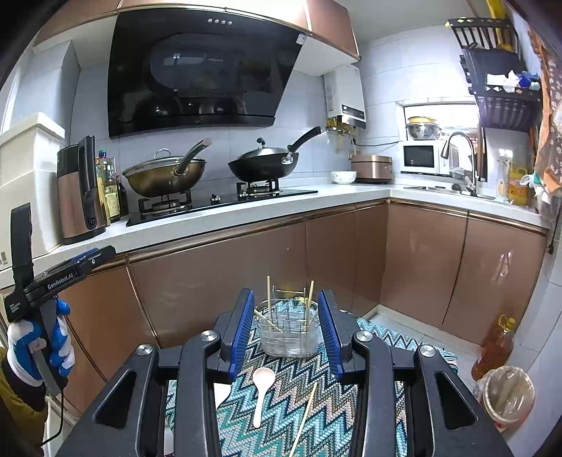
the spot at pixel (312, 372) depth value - 43.5 cm
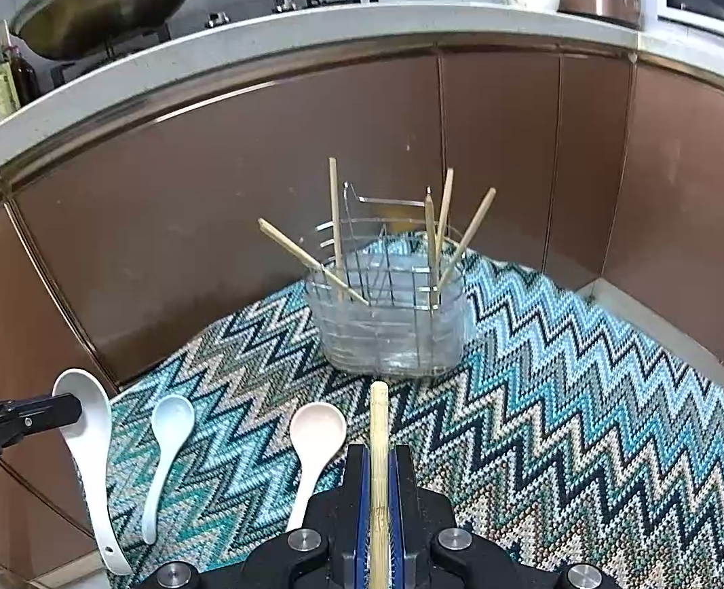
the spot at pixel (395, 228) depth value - 63.8 cm
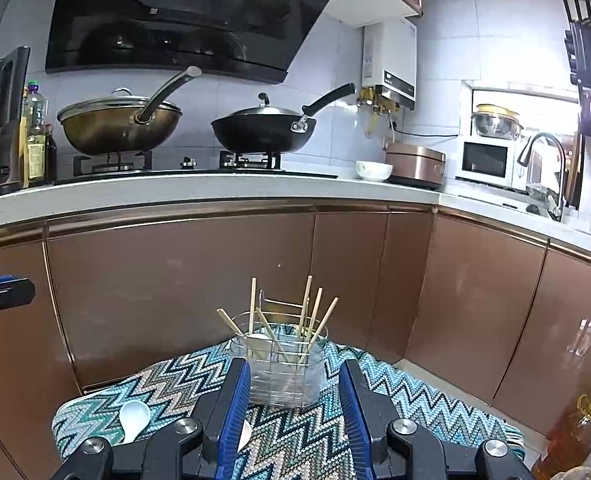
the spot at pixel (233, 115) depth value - 80.8 cm
